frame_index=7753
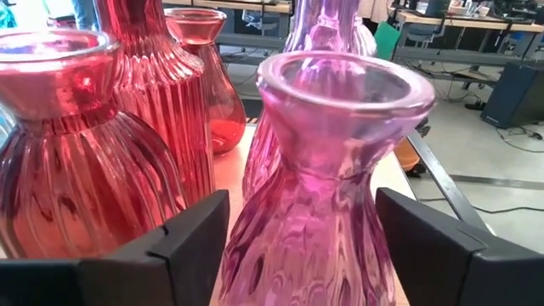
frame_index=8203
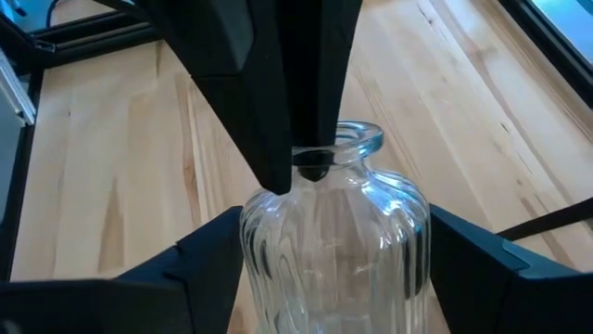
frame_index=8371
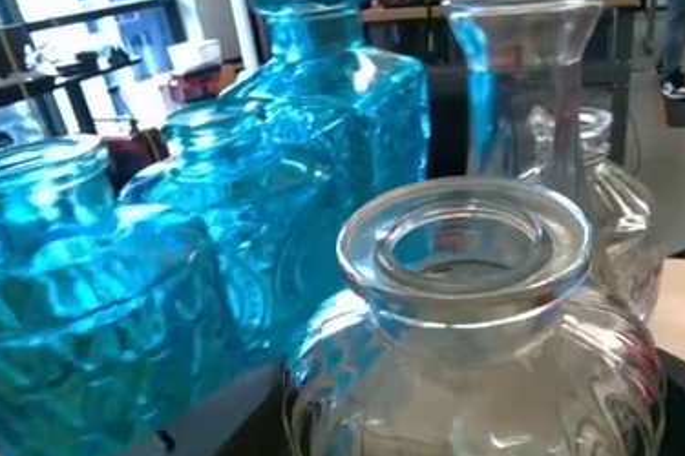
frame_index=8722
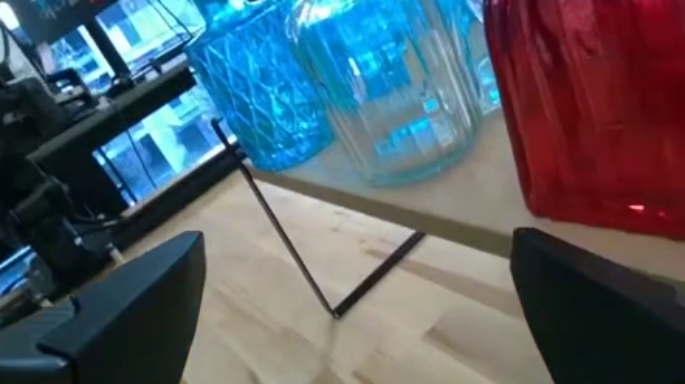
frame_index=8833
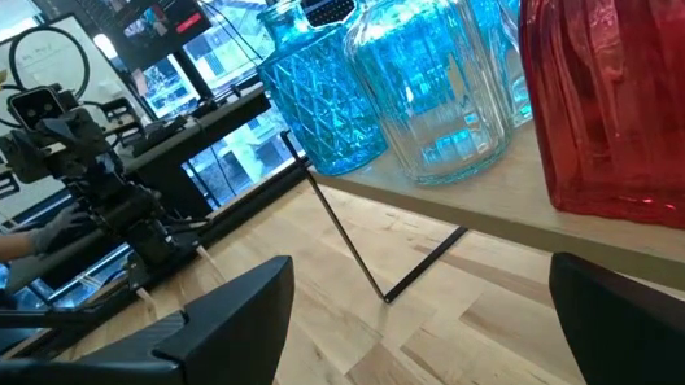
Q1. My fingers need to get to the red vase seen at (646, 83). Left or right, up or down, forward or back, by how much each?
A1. 5.6 cm right, 4.6 cm up, 1.4 cm forward

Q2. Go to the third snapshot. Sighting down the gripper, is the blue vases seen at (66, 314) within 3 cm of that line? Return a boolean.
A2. false

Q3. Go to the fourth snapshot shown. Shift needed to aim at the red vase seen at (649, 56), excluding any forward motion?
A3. 6.2 cm right, 4.0 cm up

